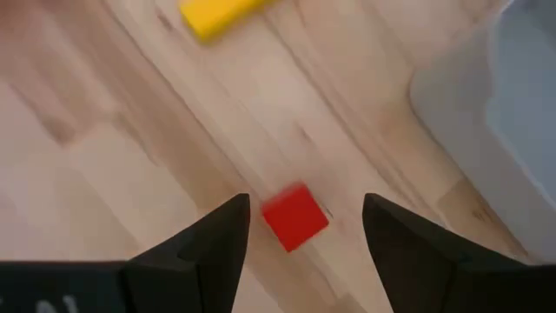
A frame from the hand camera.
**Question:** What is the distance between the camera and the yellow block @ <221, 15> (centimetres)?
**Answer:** 17.3 centimeters from the camera.

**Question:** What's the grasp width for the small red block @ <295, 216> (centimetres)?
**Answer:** That'd be about 3.2 centimeters.

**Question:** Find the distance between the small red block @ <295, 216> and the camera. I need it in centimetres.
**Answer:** The depth is 17.2 centimeters.

